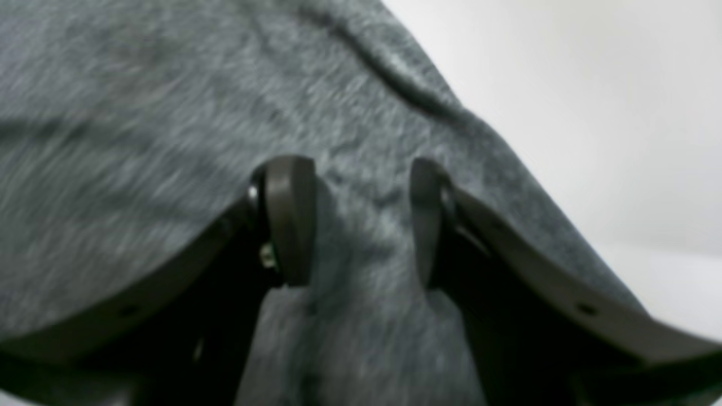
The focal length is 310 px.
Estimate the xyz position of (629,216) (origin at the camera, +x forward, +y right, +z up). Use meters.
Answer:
(0.134, 0.117, -0.006)

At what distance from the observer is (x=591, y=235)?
13.5 cm

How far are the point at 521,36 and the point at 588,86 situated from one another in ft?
0.12

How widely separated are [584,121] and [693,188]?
5.6 centimetres

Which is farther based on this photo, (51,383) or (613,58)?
(613,58)

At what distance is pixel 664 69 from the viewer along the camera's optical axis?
0.14 metres

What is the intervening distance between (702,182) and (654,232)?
32mm

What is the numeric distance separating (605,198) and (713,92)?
7.2 centimetres

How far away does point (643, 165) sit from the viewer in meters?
0.14

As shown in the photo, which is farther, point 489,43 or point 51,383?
point 489,43

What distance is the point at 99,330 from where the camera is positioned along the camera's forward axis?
47 millimetres

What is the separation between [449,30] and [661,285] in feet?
0.48

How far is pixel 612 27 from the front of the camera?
14.2 cm

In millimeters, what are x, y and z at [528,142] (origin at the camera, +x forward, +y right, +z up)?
(138, 74, 27)

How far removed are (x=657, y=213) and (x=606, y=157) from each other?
33 millimetres

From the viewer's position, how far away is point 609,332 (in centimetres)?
4.7

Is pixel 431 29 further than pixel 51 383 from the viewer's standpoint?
Yes

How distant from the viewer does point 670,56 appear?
140 millimetres

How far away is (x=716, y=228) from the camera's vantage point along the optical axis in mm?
133

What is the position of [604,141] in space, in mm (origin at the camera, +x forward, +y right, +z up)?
(137, 109, 28)

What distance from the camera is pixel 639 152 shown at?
136 millimetres
